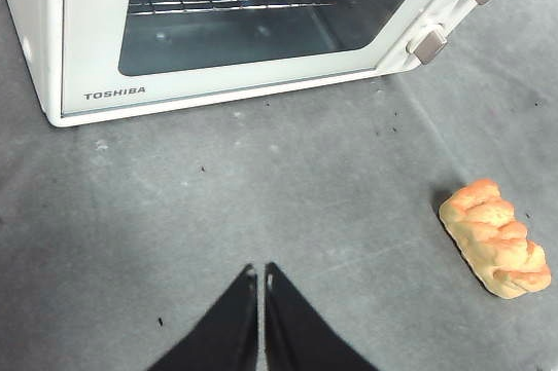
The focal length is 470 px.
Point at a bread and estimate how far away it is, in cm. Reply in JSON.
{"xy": [509, 263], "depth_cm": 39.1}
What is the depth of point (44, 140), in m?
0.342
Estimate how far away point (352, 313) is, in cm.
36.2
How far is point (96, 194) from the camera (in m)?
0.335
